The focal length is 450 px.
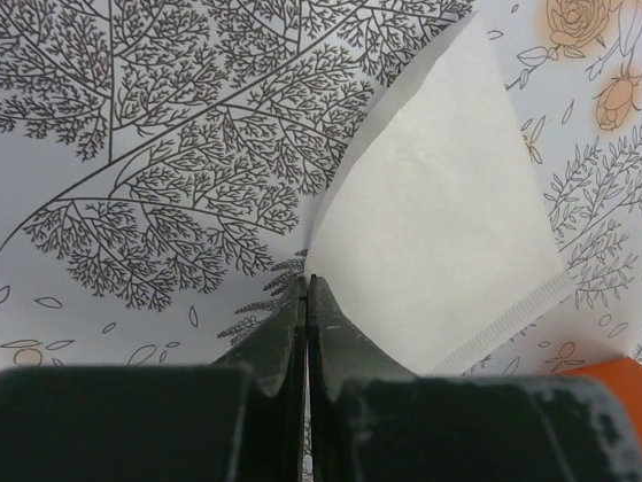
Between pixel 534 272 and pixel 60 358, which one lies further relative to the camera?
pixel 534 272

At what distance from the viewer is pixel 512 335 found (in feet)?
0.624

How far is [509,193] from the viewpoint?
165 mm

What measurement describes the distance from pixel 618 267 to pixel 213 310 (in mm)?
172

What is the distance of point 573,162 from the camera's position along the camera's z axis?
0.561 ft

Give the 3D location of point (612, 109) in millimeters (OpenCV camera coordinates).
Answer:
(110, -50, 169)

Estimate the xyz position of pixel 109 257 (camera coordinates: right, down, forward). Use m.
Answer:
(-0.062, 0.005, 0.131)

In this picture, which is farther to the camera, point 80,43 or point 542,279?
point 542,279

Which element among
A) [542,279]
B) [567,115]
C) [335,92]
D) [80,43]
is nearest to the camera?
[80,43]

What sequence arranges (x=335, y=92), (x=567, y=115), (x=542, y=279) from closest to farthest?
(x=335, y=92) < (x=567, y=115) < (x=542, y=279)

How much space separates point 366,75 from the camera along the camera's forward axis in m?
0.137

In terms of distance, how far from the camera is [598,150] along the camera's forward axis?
6.81 inches

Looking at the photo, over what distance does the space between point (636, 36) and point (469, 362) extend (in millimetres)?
138

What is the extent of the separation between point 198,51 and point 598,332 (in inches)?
8.02

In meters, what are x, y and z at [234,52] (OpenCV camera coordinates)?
(-0.024, -0.053, 0.124)

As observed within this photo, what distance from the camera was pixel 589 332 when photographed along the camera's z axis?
0.204 metres

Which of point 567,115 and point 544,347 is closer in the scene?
point 567,115

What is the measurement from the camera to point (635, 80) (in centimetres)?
16.7

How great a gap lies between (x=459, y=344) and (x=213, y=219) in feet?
0.364

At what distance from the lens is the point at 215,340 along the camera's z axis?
0.150 meters

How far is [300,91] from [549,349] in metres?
0.156

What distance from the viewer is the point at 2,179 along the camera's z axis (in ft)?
0.383

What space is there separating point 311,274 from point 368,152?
0.045 meters
